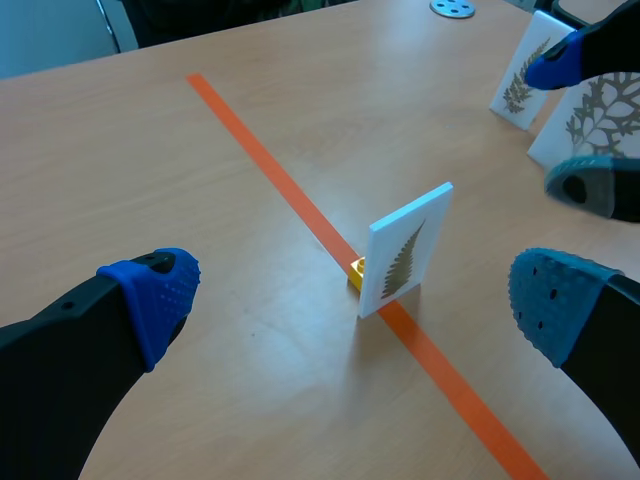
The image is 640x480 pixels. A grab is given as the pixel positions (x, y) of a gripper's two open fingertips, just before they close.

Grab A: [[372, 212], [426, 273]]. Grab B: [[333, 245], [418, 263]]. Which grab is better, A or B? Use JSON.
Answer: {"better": "A", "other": "slips"}

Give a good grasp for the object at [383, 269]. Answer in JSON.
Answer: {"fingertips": [[349, 265], [455, 215]]}

